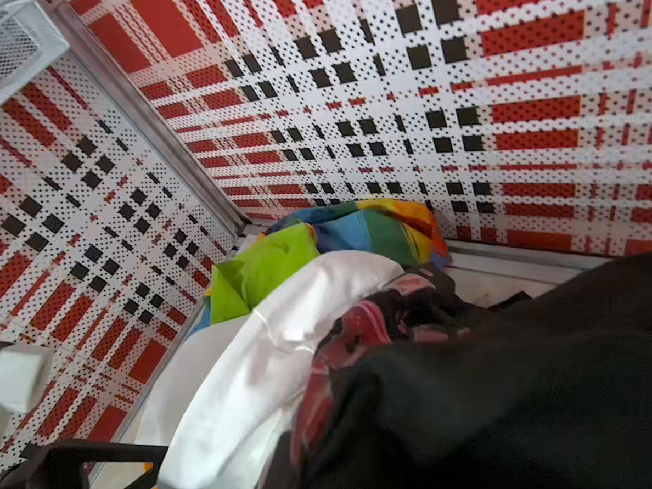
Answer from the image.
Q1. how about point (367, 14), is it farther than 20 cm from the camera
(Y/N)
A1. Y

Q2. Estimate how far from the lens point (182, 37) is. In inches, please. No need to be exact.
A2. ~17 in

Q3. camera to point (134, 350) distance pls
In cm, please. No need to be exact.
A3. ~62 cm

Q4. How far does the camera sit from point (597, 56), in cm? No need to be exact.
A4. ~28 cm

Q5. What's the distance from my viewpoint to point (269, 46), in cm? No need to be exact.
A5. ~39 cm

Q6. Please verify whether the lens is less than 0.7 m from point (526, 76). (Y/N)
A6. Y

